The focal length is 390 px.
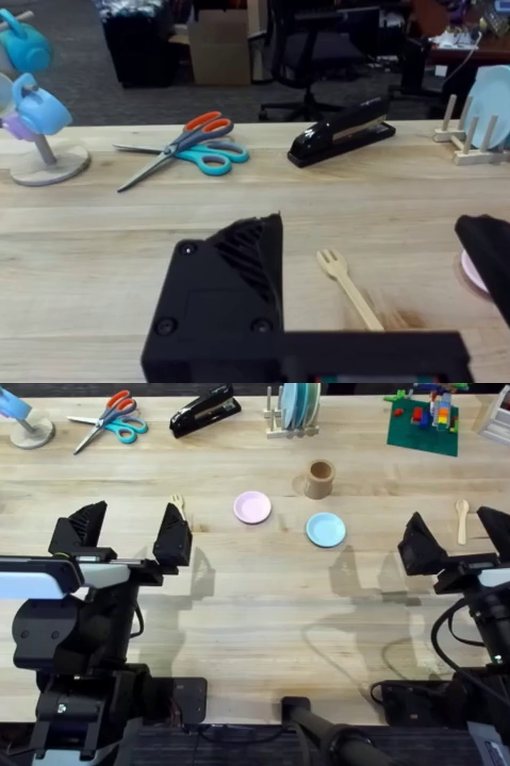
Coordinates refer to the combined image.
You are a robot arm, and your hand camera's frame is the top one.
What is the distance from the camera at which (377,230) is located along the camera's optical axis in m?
0.43

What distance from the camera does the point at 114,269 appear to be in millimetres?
404

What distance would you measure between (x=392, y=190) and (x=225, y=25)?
8.870 ft

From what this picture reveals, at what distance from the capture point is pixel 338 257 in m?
0.40

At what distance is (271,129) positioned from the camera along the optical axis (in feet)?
2.10

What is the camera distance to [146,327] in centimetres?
34.5

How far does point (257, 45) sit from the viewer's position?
3035mm

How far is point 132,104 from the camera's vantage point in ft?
9.59

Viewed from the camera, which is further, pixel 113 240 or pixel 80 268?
pixel 113 240

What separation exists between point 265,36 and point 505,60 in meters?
1.98

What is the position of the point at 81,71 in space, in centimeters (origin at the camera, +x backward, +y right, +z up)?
(-353.4, -152.0, 105.0)

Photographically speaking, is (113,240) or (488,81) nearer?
(113,240)

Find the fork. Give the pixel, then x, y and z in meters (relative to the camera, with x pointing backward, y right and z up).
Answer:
[347, 287], at (-0.363, 0.089, -0.092)

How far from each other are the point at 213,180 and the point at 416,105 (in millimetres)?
2555

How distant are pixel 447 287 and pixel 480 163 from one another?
9.84 inches

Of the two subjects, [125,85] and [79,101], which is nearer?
[79,101]

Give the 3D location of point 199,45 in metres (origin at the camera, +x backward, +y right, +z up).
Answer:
(-2.991, -0.419, 1.110)

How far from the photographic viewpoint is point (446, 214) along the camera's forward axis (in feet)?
1.45
